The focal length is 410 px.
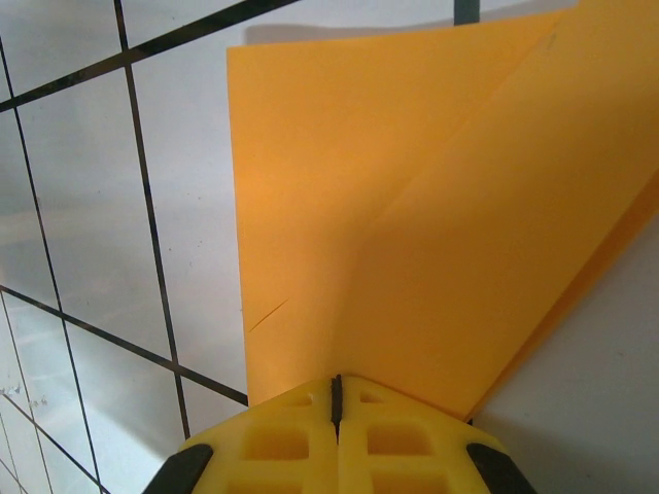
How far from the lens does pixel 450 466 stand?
0.058m

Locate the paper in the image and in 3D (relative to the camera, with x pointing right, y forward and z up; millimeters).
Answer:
(431,207), at (18, 70, 8)

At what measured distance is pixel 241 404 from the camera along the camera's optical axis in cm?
12.1

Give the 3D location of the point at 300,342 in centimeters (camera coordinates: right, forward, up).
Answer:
(-0.7, 9.7, -2.2)

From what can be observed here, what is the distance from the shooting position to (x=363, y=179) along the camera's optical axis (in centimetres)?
7.7

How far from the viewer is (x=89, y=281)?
6.69 inches

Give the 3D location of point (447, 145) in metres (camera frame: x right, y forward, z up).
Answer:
(0.019, 0.066, 0.017)

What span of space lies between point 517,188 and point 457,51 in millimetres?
23

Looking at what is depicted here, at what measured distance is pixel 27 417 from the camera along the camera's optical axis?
29.1 cm

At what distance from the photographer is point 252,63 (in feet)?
0.290

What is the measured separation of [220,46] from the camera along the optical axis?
0.308ft

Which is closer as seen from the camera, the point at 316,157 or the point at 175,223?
the point at 316,157

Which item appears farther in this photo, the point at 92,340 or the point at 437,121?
the point at 92,340

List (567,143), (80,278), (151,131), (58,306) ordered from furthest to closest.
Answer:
(58,306) > (80,278) > (151,131) > (567,143)

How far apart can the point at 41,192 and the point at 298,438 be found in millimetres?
175

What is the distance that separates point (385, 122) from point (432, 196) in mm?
16

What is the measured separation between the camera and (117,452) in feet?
0.637
